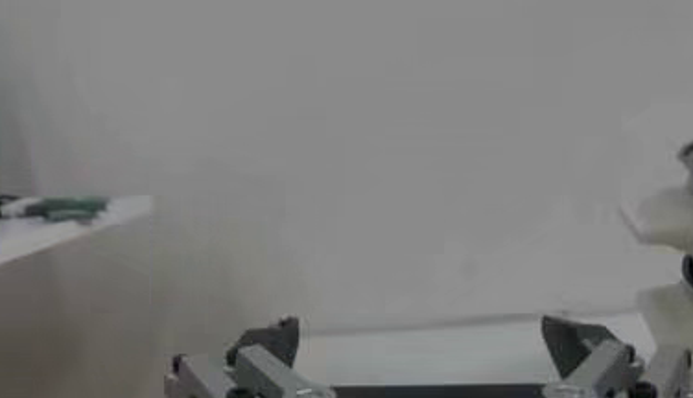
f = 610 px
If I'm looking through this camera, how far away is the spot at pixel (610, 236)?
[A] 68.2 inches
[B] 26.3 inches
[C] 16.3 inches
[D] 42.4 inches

[B] 26.3 inches

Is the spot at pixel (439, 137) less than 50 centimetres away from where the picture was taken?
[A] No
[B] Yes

[A] No

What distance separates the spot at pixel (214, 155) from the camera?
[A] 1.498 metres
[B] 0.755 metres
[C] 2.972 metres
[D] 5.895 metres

[B] 0.755 metres

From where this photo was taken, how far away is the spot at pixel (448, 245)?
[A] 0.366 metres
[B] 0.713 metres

[B] 0.713 metres

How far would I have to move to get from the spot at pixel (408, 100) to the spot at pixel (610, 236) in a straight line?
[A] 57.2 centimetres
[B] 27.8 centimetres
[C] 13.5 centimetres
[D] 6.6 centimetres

[B] 27.8 centimetres

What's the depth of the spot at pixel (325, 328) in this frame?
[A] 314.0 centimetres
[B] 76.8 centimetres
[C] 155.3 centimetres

[B] 76.8 centimetres

